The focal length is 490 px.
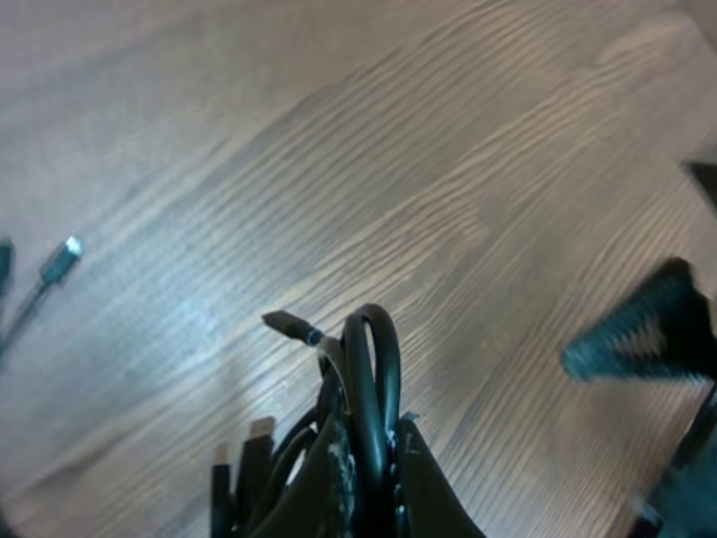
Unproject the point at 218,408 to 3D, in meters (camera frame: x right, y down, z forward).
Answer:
(-0.093, 0.094, 0.330)

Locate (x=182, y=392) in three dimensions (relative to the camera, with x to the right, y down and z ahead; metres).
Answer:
(-0.115, 0.081, 0.325)

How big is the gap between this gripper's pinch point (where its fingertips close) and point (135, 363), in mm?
269

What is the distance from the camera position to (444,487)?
0.065m

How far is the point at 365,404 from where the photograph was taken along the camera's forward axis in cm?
8.8

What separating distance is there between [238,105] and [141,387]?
8.70 inches

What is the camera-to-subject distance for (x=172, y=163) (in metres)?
0.357

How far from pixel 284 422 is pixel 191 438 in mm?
61

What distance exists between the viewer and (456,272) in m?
0.425

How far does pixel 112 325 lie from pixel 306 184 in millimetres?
173

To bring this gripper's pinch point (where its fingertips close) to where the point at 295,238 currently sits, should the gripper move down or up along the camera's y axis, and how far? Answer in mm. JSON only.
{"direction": "up", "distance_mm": 57}

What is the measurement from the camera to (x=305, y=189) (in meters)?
0.391

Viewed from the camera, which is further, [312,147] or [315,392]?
[312,147]

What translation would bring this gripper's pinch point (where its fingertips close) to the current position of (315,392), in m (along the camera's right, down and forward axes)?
(-0.034, 0.056, 0.261)

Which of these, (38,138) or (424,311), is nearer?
(38,138)

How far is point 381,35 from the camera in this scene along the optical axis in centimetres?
45.6

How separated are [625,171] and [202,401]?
505 mm

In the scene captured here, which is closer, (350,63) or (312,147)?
(312,147)

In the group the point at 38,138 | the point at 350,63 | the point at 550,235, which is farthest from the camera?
the point at 550,235

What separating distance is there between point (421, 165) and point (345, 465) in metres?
0.390

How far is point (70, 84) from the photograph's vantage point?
345 mm

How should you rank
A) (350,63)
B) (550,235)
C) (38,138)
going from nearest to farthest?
(38,138), (350,63), (550,235)

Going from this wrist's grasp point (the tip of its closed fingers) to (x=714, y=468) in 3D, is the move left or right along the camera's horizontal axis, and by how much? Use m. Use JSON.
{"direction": "right", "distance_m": 0.106}

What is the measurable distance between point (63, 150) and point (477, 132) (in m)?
0.348

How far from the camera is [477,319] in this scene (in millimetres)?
422

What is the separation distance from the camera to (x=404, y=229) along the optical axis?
0.415m

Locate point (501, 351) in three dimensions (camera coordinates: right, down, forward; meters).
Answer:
(0.126, 0.073, 0.423)
